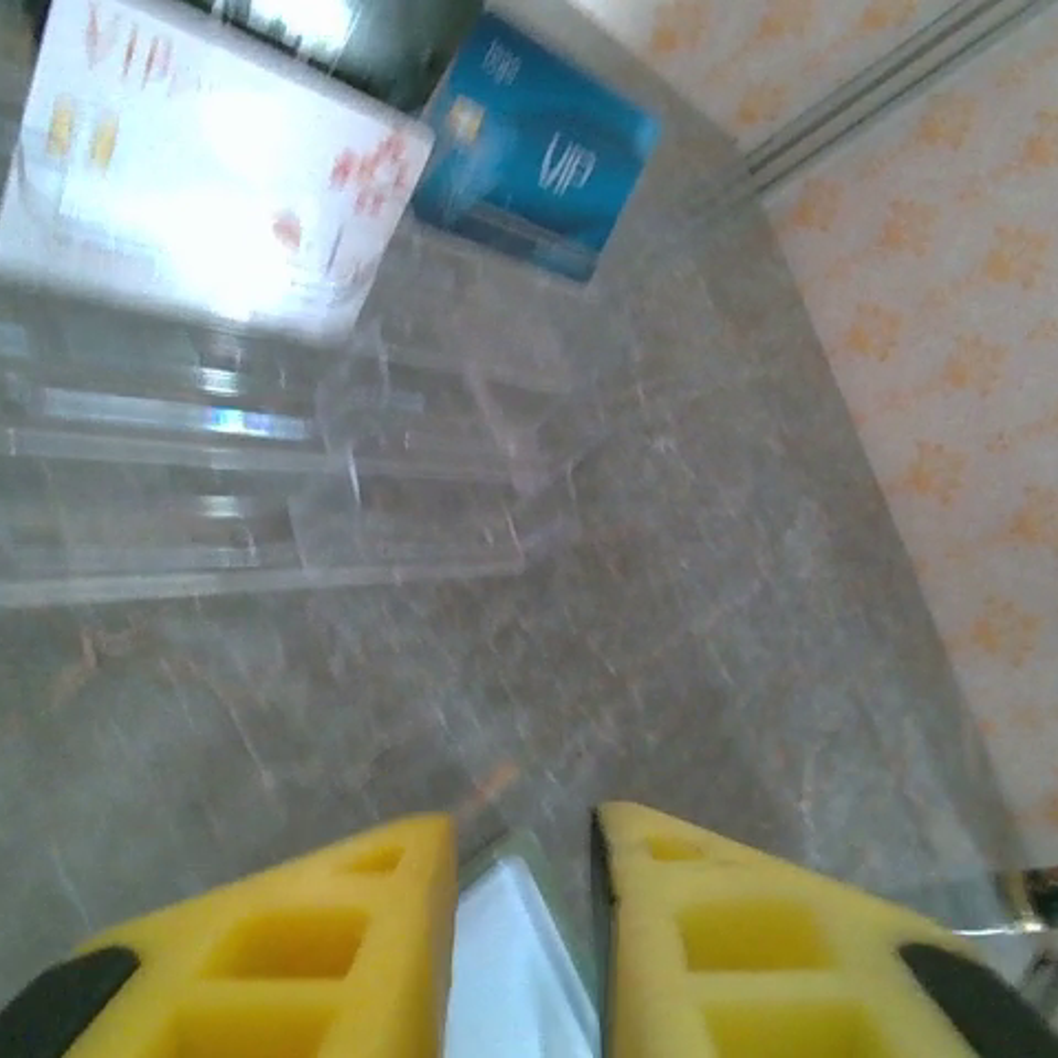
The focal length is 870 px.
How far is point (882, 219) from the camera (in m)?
0.785
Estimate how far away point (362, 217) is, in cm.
20.4
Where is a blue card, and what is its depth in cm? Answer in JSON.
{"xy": [541, 153], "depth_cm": 24.3}
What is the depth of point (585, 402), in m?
0.402
